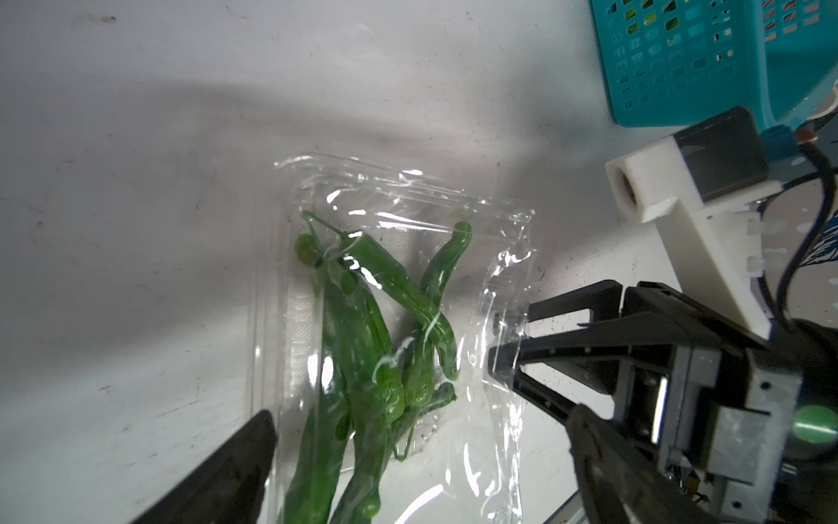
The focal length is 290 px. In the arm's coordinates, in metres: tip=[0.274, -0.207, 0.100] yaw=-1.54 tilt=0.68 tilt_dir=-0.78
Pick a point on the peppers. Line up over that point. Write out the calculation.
Peppers: pixel (363, 326)
Spot straight below the gripper: (359, 365)
Gap right in the picture ≈ 0.003 m
Gap up in the picture ≈ 0.017 m
Picture right, in the arm's axes = (cos(yaw), sin(yaw)) = (cos(-1.54), sin(-1.54)) = (0.031, -1.000)
Picture up, in the arm's axes = (-sin(yaw), cos(yaw)) = (1.000, 0.031)
Move = gap right × picture right + gap up × picture up = 0.003 × (0.031, -1.000) + 0.017 × (1.000, 0.031) = (0.017, -0.002) m
New position = tip + move = (0.274, -0.207) + (0.017, -0.002) = (0.291, -0.209) m
Length of the move = √(0.017² + (-0.002)²) = 0.017 m
Lined up before moving (within 0.02 m)? 0.017 < 0.02, so yes
